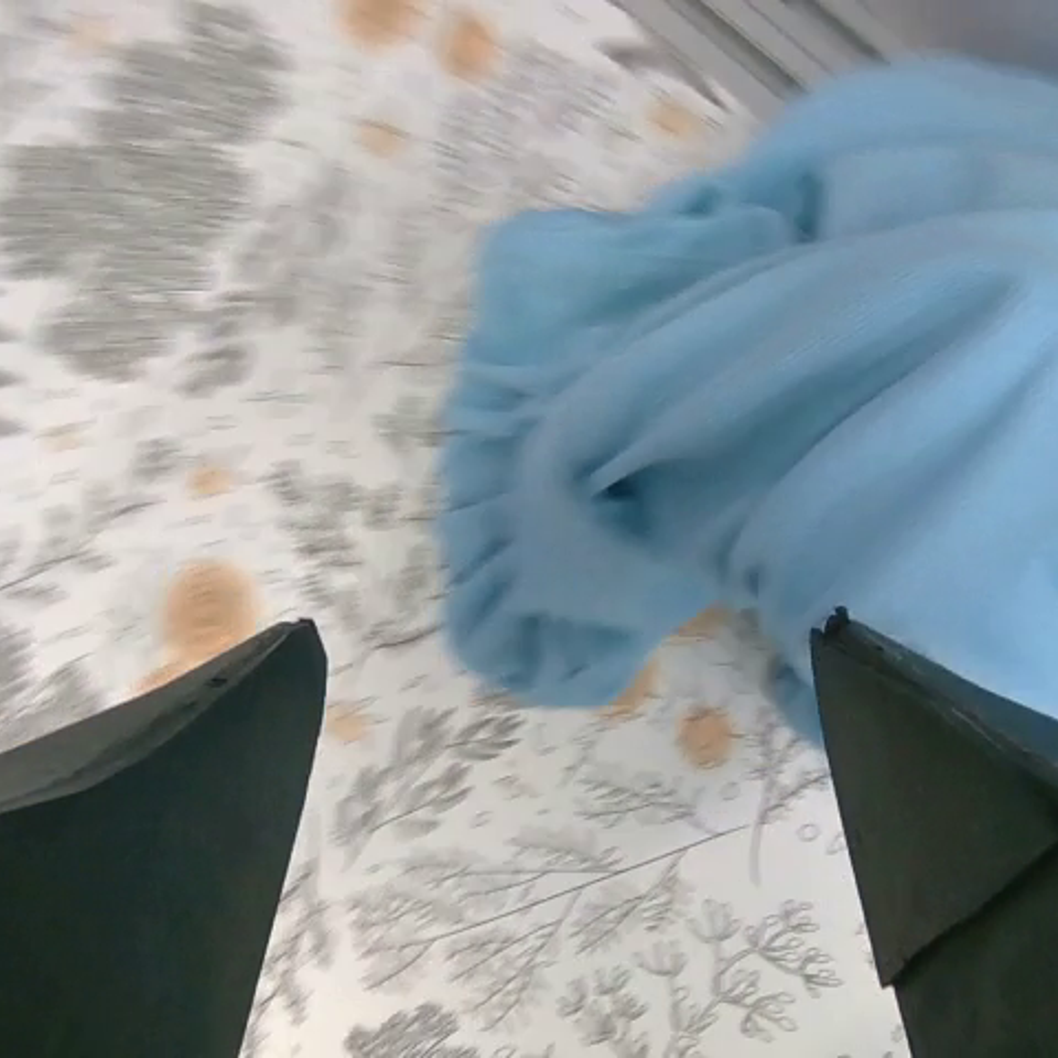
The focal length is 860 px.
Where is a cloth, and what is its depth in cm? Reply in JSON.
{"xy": [860, 419], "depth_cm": 18.1}
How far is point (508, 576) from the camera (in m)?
0.24
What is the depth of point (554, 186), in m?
0.30
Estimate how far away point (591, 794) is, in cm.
30.8
